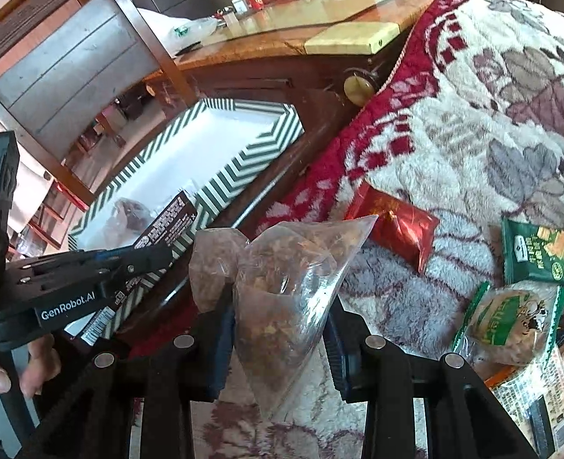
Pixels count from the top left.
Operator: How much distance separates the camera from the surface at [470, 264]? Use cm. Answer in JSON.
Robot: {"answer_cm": 16.2}
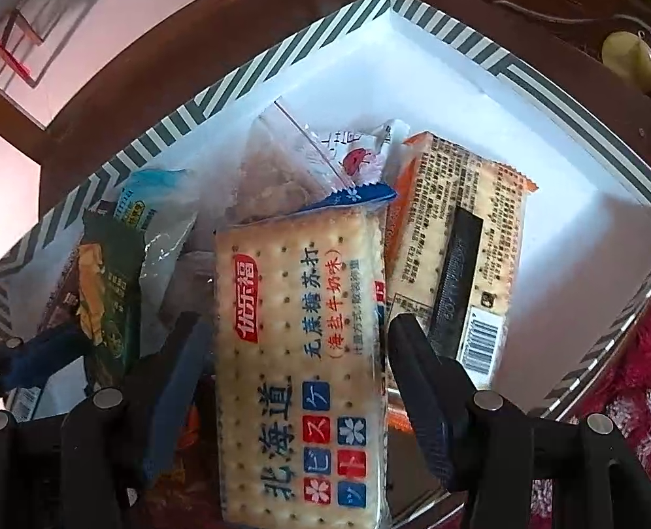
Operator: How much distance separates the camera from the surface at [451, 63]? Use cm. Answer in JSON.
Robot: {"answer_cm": 20.9}
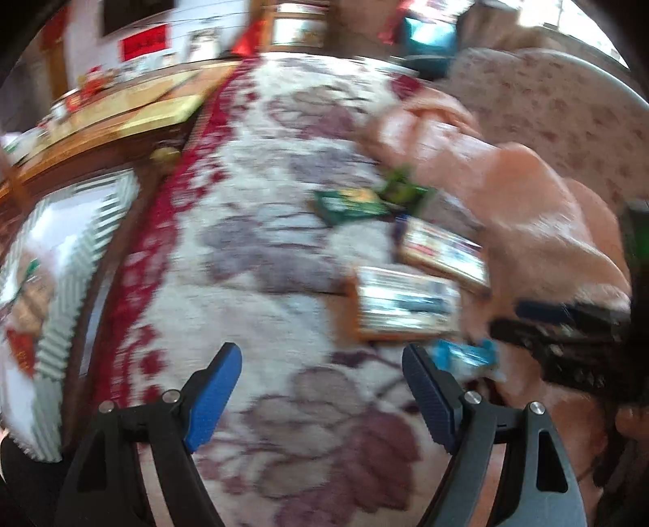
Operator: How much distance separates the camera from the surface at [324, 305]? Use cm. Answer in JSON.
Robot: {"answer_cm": 20.4}
